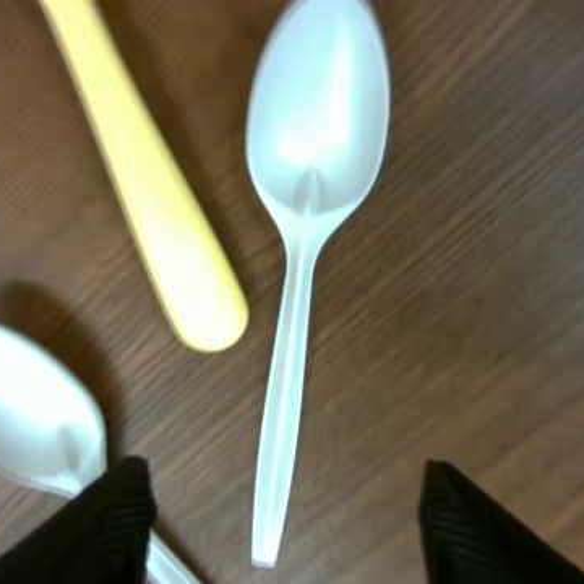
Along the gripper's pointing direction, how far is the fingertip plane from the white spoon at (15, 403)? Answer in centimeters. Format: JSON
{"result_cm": 5.3}
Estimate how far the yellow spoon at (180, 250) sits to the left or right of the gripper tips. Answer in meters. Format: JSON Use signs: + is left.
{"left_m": 0.029}
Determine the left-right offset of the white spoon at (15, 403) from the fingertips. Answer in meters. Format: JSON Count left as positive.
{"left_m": 0.079}
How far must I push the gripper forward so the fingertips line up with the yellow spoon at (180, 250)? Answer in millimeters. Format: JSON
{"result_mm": 66}
